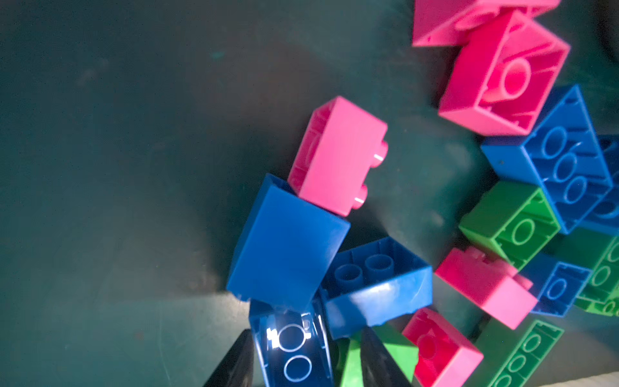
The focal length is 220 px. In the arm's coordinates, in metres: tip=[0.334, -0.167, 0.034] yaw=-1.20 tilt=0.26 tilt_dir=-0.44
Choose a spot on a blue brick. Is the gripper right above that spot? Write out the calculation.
Blue brick: at (294, 352)
Where the gripper would land: (304, 330)
Gap right in the image ≈ -0.005 m
Gap up in the image ≈ -0.009 m
Image right, in the arm's axes = (cos(yaw), sin(yaw)) = (cos(-1.20), sin(-1.20)) = (0.362, -0.932)
Image up, in the arm's axes = (-sin(yaw), cos(yaw)) = (0.932, 0.362)
Move = gap right × image right + gap up × image up = -0.005 × (0.362, -0.932) + (-0.009) × (0.932, 0.362) = (-0.010, 0.001) m
New position = tip + move = (0.334, -0.167) + (-0.010, 0.001) = (0.324, -0.166) m
Distance to move = √((-0.010)² + 0.001²) = 0.010 m
Lined up (within 0.02 m)? 0.010 < 0.02, so yes
